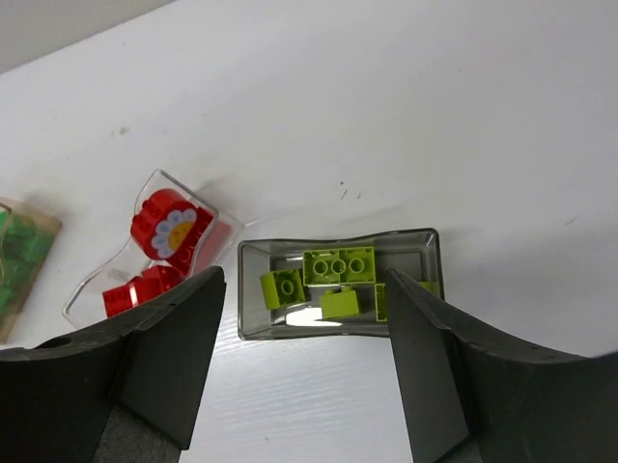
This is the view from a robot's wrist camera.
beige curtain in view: false
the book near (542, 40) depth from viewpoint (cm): book not found
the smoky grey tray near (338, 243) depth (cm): 34
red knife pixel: red knife not visible
